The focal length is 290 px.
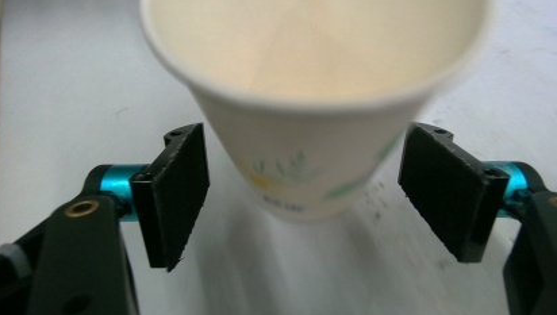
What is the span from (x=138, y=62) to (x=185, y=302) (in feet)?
0.446

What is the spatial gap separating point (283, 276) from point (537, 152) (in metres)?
0.122

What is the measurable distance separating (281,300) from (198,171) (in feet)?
0.175

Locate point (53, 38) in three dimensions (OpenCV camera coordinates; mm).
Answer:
(-145, -77, 189)

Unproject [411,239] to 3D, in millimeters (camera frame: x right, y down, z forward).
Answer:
(50, 31, 110)

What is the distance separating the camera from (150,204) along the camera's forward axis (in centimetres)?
6.9

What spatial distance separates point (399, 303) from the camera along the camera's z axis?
9.9 centimetres

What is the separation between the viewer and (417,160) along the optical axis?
0.302 feet

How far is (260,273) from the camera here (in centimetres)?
10.6

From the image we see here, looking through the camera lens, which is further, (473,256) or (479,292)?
(479,292)

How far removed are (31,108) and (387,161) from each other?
0.183 metres

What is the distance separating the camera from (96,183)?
0.249 ft

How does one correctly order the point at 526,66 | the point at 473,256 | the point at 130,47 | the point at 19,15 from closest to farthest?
the point at 473,256 < the point at 526,66 < the point at 130,47 < the point at 19,15

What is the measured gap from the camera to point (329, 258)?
108 millimetres

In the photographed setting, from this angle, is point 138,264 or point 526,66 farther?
point 526,66

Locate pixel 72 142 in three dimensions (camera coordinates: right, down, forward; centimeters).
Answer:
(-10.1, -0.7, 14.3)

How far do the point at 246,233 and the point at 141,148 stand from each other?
0.221 feet

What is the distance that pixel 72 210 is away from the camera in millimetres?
64

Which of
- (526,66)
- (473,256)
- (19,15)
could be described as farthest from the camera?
(19,15)

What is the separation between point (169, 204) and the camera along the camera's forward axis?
75 mm

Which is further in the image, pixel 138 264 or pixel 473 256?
pixel 138 264

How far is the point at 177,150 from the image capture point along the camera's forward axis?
0.270 ft
